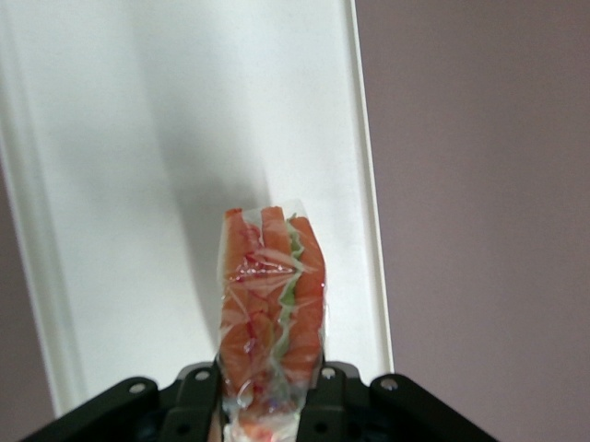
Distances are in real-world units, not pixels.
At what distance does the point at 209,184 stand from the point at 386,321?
7.41 inches

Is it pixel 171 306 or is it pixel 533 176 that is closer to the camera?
pixel 171 306

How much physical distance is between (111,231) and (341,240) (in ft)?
0.593

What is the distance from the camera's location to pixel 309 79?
0.281m

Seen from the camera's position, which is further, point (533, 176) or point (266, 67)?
point (533, 176)

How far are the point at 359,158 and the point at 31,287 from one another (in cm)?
27.3

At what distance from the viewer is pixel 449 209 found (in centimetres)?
30.6

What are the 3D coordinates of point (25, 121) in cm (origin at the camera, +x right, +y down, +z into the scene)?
(-19.9, -7.3, 25.6)

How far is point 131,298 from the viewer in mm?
276

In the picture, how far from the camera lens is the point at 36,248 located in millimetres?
264

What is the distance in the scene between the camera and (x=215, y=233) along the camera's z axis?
28.1 cm

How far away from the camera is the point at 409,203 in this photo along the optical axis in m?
0.301

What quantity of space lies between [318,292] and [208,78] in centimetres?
21.0

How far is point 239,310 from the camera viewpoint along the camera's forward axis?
122 millimetres

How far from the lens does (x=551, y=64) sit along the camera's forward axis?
1.013 ft

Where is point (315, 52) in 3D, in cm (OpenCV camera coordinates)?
(1.3, -13.4, 28.0)
